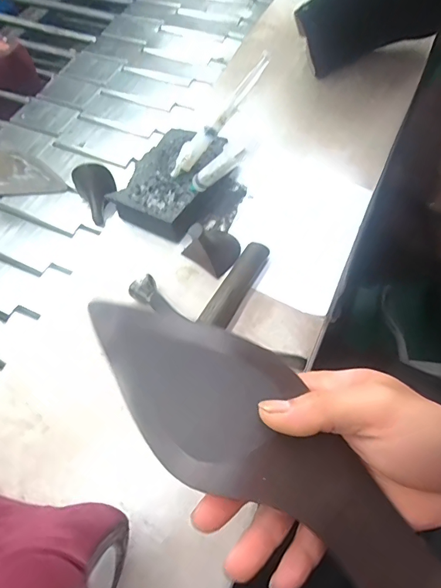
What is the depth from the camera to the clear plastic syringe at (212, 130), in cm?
44.0
